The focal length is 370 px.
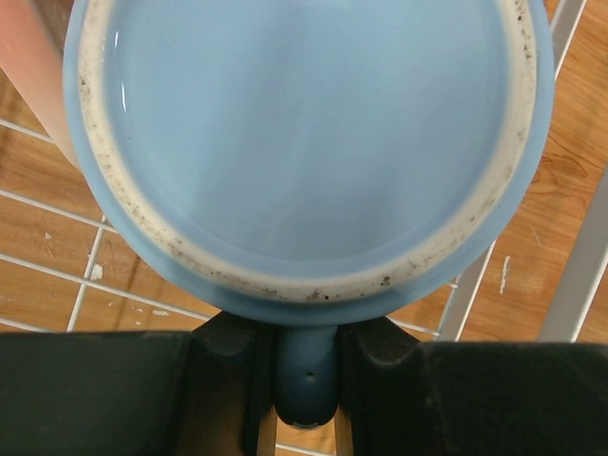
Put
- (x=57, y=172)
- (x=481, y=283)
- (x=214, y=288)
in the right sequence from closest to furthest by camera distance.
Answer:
(x=214, y=288) < (x=57, y=172) < (x=481, y=283)

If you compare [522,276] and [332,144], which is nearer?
[332,144]

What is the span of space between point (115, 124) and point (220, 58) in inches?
1.01

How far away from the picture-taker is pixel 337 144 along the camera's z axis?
79 millimetres

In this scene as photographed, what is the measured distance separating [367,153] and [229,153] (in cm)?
2.9

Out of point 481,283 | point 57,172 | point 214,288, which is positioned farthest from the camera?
point 481,283

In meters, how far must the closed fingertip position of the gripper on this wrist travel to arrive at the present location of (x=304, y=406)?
0.066

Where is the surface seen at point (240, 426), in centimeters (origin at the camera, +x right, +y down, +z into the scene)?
(-1.3, 3.5, 6.7)

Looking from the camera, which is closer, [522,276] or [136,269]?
[136,269]

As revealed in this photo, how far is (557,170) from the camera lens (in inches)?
9.69

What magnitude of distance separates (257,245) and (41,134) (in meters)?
0.175

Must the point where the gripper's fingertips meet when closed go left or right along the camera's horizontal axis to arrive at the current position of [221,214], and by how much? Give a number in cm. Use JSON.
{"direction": "left", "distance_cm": 1.8}

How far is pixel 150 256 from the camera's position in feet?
0.249

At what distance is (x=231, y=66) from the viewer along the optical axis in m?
0.077

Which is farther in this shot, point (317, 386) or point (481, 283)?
point (481, 283)

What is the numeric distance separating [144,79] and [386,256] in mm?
62

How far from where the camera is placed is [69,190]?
0.193 metres

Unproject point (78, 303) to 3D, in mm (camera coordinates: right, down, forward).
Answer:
(-126, 39, 200)

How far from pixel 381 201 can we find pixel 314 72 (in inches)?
1.22

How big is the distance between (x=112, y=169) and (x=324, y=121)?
4.4 cm

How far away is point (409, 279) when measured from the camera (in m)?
0.077

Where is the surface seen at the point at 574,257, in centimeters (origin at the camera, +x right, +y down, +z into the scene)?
(9.7, 1.0, 13.5)

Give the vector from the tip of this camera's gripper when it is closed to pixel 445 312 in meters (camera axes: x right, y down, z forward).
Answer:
(0.090, 0.035, 0.094)

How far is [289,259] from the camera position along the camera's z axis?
7.8 centimetres

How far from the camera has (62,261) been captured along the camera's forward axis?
196 mm

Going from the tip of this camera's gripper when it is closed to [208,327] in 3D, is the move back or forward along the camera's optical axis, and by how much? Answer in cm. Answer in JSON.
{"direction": "back", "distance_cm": 6.3}

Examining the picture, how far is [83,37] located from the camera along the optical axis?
7.2 centimetres
